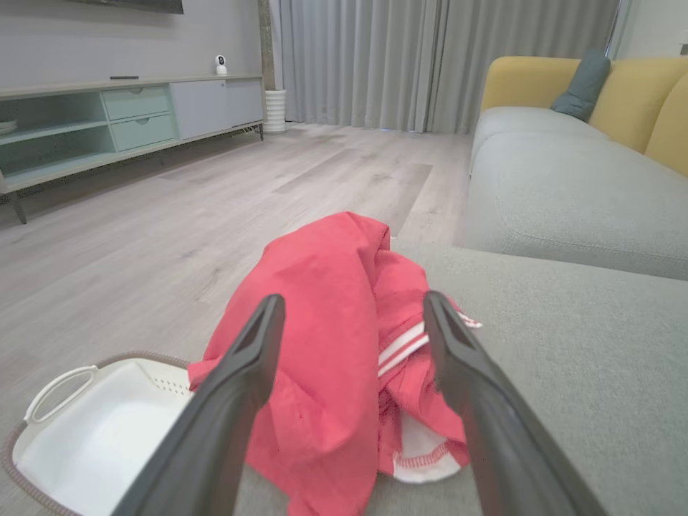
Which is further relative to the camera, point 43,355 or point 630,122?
point 630,122

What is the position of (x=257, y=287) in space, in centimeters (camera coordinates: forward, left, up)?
(28.5, 7.0, -2.4)

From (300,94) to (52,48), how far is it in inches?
97.54

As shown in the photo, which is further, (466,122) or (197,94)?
(466,122)

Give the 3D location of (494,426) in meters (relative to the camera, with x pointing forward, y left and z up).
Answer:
(0.063, -0.028, -0.032)

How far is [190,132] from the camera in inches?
89.07

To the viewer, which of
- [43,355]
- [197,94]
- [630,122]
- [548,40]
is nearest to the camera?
[43,355]

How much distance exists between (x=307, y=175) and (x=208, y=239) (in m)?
0.955

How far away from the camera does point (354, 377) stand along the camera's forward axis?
0.205 meters

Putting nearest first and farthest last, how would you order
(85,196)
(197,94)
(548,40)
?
(85,196), (197,94), (548,40)

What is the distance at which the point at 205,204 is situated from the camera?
1.671 m

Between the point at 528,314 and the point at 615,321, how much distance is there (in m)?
0.079

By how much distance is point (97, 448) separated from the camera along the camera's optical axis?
0.502m

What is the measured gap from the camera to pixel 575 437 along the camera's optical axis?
0.217 m

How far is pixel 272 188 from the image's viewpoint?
1.901 meters

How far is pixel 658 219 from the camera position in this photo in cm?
60.2

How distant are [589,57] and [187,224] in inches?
94.46

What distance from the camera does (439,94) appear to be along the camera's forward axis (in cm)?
346.4

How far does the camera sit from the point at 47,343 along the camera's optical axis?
836mm

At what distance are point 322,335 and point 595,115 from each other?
7.717ft

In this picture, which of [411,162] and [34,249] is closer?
[34,249]

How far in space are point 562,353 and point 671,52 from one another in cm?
254.6

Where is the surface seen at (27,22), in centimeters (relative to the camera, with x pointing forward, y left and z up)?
(162.7, 149.3, 111.4)
